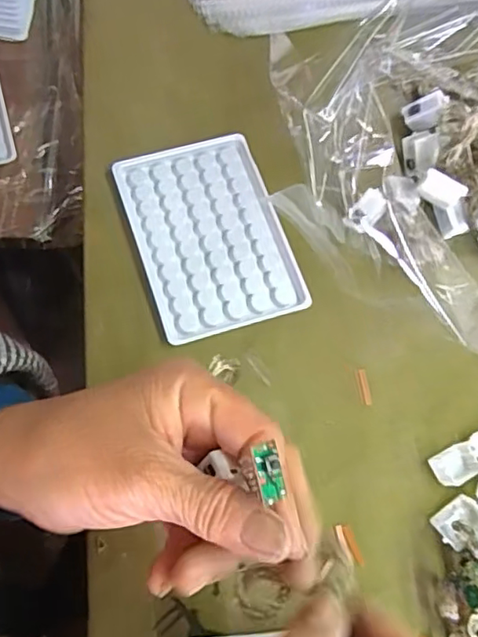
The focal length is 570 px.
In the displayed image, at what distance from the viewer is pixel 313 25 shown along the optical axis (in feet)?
1.45

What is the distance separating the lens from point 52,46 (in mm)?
433

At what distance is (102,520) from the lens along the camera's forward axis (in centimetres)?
20.8

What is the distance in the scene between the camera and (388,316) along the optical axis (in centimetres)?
37.8

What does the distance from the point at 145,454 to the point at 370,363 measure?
20.0cm

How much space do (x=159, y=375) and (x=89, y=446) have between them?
0.131 ft

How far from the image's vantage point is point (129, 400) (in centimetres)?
22.0

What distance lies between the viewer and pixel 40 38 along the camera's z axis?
440 millimetres

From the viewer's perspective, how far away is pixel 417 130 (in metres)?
0.42

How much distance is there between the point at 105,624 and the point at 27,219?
0.27 meters

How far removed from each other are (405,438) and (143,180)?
0.23 m

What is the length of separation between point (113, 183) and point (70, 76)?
0.384 ft

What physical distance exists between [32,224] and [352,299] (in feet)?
0.74

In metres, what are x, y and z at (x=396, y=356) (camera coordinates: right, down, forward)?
(0.094, 0.023, 0.376)

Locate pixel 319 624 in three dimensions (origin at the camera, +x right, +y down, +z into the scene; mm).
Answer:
(27, 107, 210)

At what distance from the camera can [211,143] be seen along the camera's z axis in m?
0.39

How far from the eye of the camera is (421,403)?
0.37 meters

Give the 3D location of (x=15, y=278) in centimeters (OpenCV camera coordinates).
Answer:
(-23.5, -4.2, 57.1)
